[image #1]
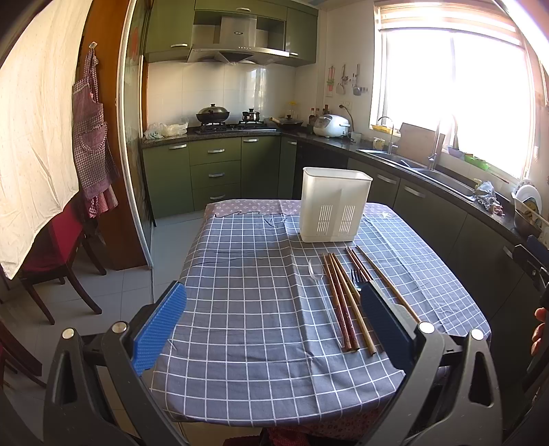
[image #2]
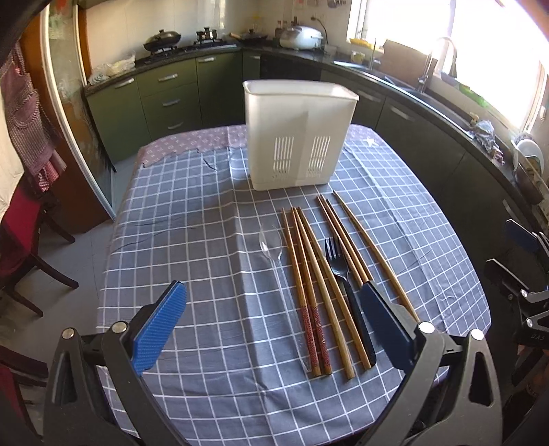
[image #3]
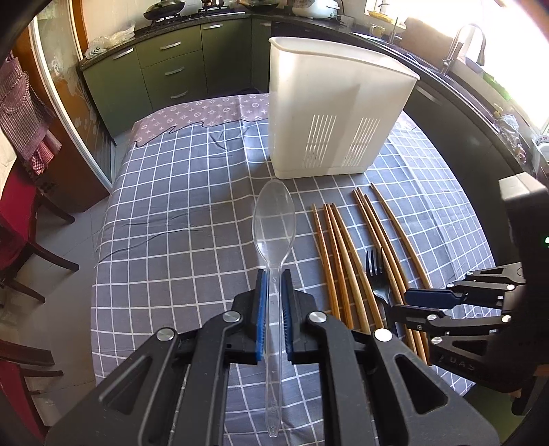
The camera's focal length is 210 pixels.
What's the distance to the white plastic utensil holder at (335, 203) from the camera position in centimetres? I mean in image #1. I'd say 42.1 centimetres.
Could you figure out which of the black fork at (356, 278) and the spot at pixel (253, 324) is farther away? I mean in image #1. The black fork at (356, 278) is further.
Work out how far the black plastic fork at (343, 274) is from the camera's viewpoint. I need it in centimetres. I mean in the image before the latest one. Close to 24.5 centimetres.
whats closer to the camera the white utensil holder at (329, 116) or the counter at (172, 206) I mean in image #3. It's the white utensil holder.
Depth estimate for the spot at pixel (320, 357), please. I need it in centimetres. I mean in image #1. That's 23.5 centimetres.
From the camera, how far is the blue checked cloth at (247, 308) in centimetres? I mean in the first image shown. Depth: 30.9 centimetres.
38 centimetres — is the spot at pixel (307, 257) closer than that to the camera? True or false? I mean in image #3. true
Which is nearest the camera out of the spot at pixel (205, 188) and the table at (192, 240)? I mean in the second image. The table at (192, 240) is closest.
